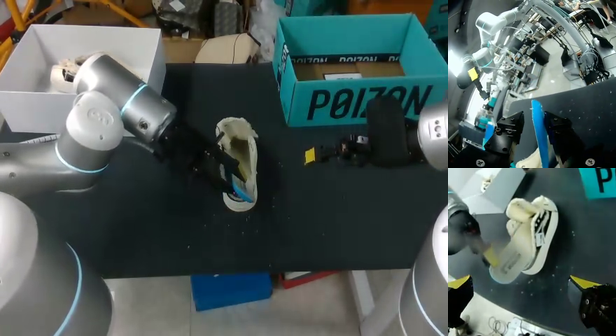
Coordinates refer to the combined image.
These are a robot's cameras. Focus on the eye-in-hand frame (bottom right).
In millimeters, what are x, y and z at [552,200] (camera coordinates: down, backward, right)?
(-188, -450, 78)

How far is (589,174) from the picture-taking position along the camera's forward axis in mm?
285

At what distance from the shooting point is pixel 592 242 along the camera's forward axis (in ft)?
1.05

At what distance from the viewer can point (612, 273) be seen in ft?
0.87

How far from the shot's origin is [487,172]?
69.0 centimetres

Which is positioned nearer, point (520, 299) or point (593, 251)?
point (593, 251)

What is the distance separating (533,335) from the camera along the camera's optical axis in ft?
2.76

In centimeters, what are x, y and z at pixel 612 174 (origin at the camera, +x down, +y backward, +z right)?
(-19.6, -25.2, 22.4)

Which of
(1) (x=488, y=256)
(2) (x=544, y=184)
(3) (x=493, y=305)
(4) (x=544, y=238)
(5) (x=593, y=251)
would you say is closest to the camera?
(1) (x=488, y=256)

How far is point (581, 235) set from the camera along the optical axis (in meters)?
0.34

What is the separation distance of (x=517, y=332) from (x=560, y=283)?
87.1 centimetres

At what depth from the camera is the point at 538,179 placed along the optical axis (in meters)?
0.55

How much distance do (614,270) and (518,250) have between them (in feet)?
0.80

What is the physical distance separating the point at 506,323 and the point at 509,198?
44.96 inches

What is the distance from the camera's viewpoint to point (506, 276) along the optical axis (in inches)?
10.97

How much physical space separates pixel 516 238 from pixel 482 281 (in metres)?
0.25

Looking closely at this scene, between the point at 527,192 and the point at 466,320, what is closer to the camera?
the point at 527,192

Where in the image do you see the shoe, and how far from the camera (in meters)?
(530, 237), 0.333 meters
